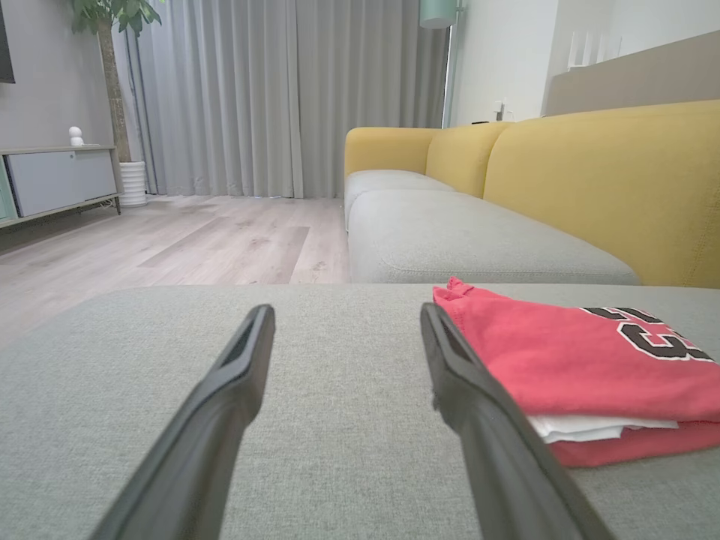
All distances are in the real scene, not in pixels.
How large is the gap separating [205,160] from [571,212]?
352.3cm

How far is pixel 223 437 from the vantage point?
0.068 m

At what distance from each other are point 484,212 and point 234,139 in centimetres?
316.3

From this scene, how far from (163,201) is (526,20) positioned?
122.51 inches

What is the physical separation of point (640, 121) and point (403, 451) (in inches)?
39.52

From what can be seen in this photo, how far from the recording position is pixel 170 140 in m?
3.595

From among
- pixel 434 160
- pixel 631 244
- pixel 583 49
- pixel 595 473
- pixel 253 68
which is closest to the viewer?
pixel 595 473

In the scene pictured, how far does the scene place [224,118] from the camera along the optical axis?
354.4cm

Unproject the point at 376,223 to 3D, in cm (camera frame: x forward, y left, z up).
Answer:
(105.3, -4.7, 13.3)

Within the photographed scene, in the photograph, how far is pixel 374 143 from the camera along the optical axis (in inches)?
113.41

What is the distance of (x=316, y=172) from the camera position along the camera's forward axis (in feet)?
12.382

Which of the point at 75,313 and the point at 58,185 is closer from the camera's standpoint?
the point at 75,313

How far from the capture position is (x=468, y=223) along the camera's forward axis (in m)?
0.962

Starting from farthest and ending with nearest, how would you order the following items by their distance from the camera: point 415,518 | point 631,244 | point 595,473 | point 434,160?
point 434,160 > point 631,244 > point 595,473 > point 415,518

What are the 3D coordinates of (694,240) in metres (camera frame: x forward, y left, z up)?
(0.703, -0.637, 0.057)

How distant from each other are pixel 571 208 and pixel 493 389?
1168 mm

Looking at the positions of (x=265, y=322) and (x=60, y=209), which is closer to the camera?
(x=265, y=322)

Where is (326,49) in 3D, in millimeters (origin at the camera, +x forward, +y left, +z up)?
(3447, 312, 2053)

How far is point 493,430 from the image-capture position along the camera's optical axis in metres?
0.067

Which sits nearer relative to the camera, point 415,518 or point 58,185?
point 415,518

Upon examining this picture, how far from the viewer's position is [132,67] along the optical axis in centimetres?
336.1

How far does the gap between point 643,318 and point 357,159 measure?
277.4cm

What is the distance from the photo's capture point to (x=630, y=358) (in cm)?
26.3
